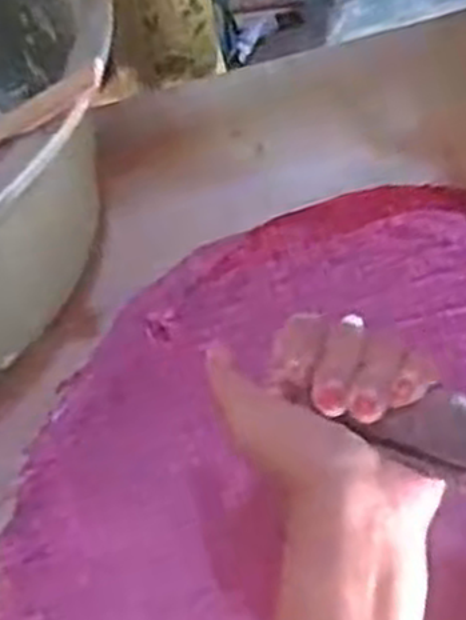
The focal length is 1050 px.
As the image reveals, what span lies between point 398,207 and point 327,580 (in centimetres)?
33.8

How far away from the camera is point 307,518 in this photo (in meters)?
0.421

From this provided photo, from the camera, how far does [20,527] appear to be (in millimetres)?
583

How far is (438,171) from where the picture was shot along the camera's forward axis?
74.2 cm

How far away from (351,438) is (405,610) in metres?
0.072

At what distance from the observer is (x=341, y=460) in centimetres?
43.2

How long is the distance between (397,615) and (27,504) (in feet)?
0.840

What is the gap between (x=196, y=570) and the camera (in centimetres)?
55.1

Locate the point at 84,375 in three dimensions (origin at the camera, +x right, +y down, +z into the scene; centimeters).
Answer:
(-8.9, 3.9, 64.1)

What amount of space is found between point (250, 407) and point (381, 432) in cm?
5.8

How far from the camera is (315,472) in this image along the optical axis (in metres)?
0.431

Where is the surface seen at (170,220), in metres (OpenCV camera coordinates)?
(-0.042, -0.061, 0.720)

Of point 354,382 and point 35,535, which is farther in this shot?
point 35,535

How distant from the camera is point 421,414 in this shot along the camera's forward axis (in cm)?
43.3

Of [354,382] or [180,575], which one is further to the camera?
[180,575]

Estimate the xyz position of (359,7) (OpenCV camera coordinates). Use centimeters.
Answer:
(11.0, -26.2, 89.3)

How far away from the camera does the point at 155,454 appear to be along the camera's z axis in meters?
0.595

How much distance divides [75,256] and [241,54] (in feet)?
1.067

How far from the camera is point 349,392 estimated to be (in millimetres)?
436

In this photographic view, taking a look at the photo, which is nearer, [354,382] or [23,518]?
[354,382]

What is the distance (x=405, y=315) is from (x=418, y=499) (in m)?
0.211
